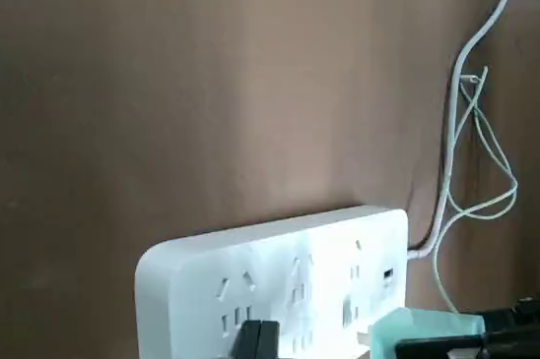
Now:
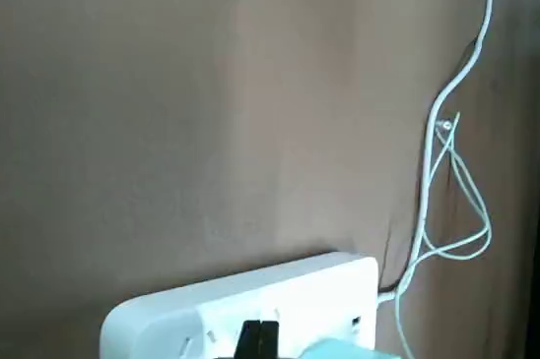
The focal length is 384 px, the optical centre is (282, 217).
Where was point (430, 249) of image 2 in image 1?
[456, 211]
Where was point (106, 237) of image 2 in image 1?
[136, 177]
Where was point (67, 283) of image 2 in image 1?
[99, 224]
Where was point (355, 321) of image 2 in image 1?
[387, 273]
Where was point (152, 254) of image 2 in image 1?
[182, 198]
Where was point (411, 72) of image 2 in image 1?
[435, 21]
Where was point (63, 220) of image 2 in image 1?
[92, 157]
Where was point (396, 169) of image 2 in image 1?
[421, 124]
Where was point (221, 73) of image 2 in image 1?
[245, 9]
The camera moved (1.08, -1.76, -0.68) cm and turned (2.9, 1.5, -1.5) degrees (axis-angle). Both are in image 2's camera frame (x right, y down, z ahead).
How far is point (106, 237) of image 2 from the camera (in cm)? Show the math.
In image 1: (136, 177)
Lens distortion: small
With the camera's turn undone = (136, 177) rotated by (-2.9, -1.5, 1.5) degrees = (126, 192)
Disparity in y = 192 - 237 = -45 px
Pixels from centre = 192 - 217 = -25 px
Depth = (focal length * move down - pixels from centre * move ahead) / disparity = (384 * (-1.76) - (-25) * (-0.68)) / (-45) = (-675.84 - 17) / (-45) = -692.84 / (-45) = 15.4 cm
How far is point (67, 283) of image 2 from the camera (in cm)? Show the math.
In image 1: (99, 224)
Lens distortion: small
With the camera's turn undone = (99, 224) rotated by (-2.9, -1.5, 1.5) degrees = (86, 239)
Disparity in y = 239 - 283 = -44 px
Pixels from centre = 239 - 217 = 22 px
Depth = (focal length * move down - pixels from centre * move ahead) / disparity = (384 * (-1.76) - 22 * (-0.68)) / (-44) = (-675.84 - (-14.96)) / (-44) = -660.88 / (-44) = 15.0 cm
